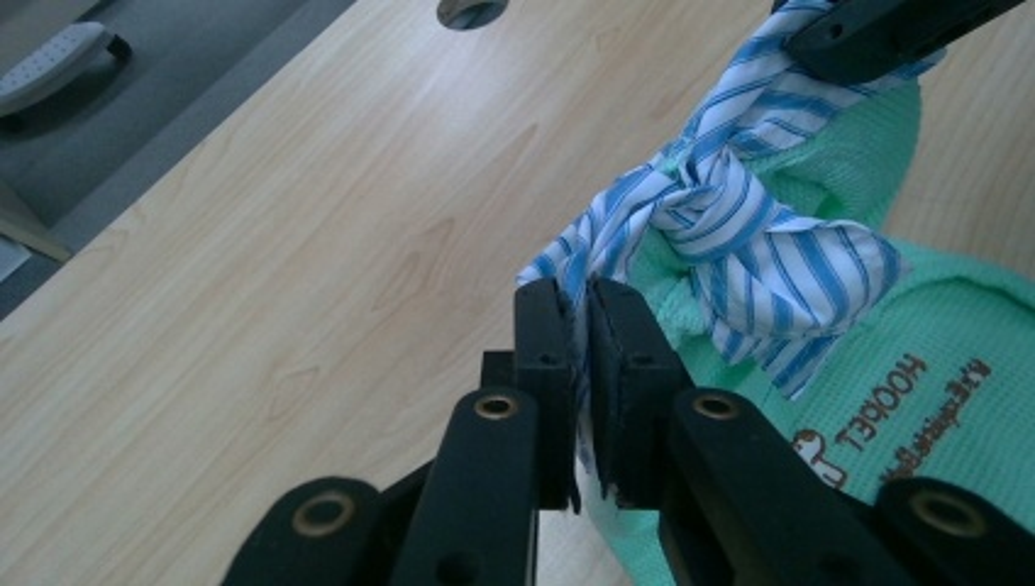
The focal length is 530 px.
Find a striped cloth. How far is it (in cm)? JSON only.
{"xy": [789, 274], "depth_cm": 10.7}
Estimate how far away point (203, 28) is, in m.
1.311
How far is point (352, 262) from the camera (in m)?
0.275
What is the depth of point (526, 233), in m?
0.263
